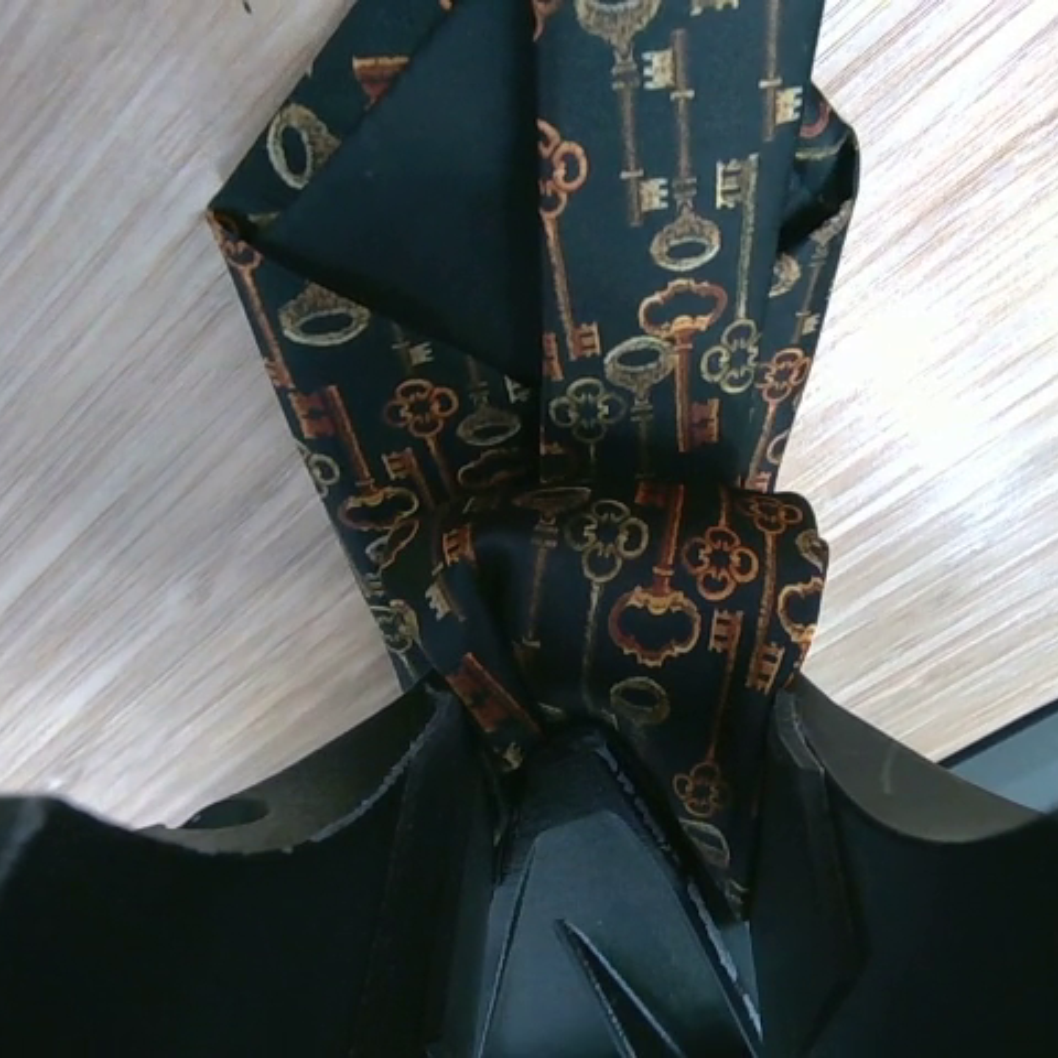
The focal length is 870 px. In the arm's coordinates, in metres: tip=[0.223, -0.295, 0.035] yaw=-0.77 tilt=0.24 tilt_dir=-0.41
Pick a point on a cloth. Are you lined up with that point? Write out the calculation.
Cloth: pixel (530, 241)
Spot straight below the gripper: (617, 639)
Offset right in the image ≈ -0.008 m
Offset up in the image ≈ 0.067 m
Image right, in the arm's axes = (cos(yaw), sin(yaw)) = (cos(-0.77), sin(-0.77)) = (0.718, -0.696)
Image up, in the arm's axes = (-sin(yaw), cos(yaw)) = (0.696, 0.718)
Move = offset right × image right + offset up × image up = -0.008 × (0.718, -0.696) + 0.067 × (0.696, 0.718) = (0.041, 0.054) m
Target = tip + move = (0.223, -0.295) + (0.041, 0.054) = (0.264, -0.241) m
Length of the move = √(0.041² + 0.054²) = 0.068 m
Lined up (within 0.02 m)? 0.068 ≥ 0.02, so no
